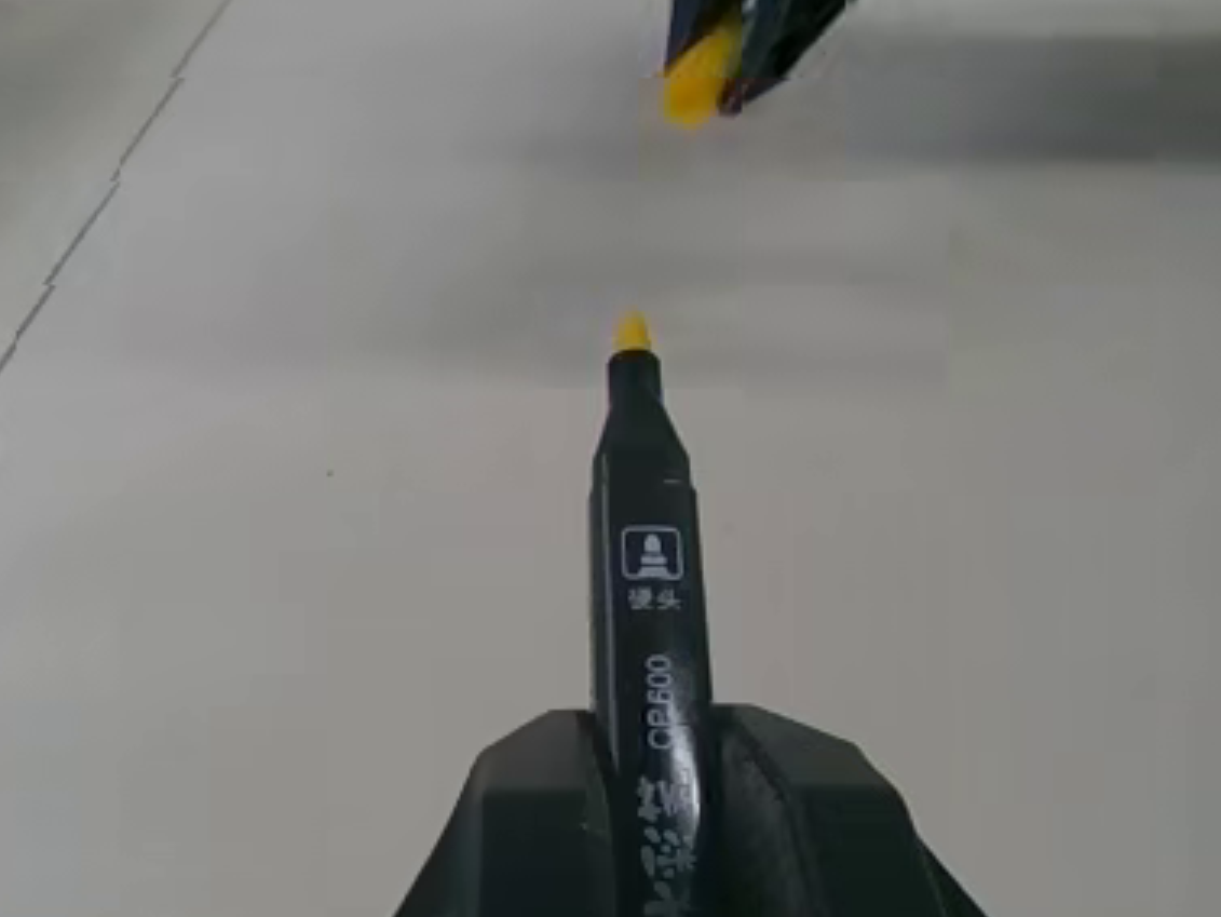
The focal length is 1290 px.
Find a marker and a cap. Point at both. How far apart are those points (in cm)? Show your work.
Marker: at (649, 565), depth: about 10.1 cm
Cap: at (697, 89), depth: about 28.5 cm
Offset across the image: about 12.3 cm
Depth offset = 28.5 - 10.1 = 18.4 cm
Distance = sqrt(offset across the image^2 + depth offset^2) = sqrt(12.3^2 + 18.4^2) = 22.1 cm
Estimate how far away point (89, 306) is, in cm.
32.7
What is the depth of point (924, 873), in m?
0.07
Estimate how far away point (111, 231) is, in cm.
34.9
